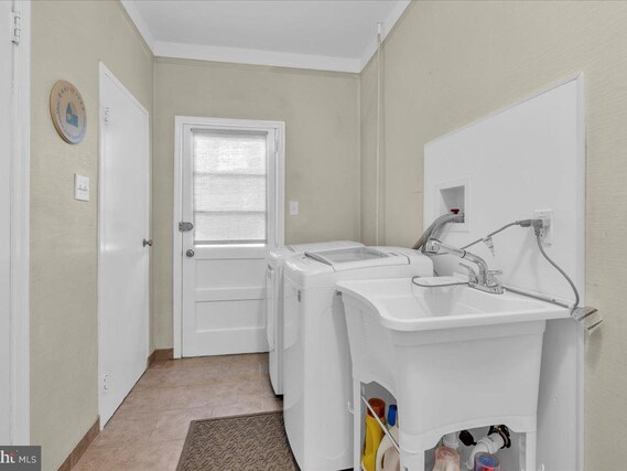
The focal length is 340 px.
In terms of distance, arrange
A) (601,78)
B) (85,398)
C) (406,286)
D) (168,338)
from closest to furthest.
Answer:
(601,78), (406,286), (85,398), (168,338)

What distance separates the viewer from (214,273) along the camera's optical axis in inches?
115

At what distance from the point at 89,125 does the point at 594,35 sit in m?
2.08

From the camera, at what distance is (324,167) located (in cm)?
307

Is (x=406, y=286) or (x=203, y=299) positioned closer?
(x=406, y=286)

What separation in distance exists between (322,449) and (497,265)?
1.05m

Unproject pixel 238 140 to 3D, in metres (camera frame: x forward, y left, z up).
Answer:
(2.95, 0.64, 0.82)

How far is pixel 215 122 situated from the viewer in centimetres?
286

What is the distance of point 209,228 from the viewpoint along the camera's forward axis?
2901 mm

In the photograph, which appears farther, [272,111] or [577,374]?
[272,111]

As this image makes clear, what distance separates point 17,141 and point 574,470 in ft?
6.95

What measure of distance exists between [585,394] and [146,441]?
6.34ft

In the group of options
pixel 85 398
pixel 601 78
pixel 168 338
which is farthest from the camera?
pixel 168 338

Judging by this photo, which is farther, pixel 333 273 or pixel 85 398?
pixel 85 398

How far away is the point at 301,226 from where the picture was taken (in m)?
3.02

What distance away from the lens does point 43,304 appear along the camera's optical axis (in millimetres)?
1366

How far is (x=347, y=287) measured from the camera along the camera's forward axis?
4.20 feet

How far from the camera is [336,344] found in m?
1.44

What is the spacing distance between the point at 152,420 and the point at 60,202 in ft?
4.27

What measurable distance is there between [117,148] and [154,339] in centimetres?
155

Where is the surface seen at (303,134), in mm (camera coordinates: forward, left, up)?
(3023, 86, 897)

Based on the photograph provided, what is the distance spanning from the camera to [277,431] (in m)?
1.84

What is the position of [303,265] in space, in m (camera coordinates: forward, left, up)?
(1.56, 0.04, -0.14)
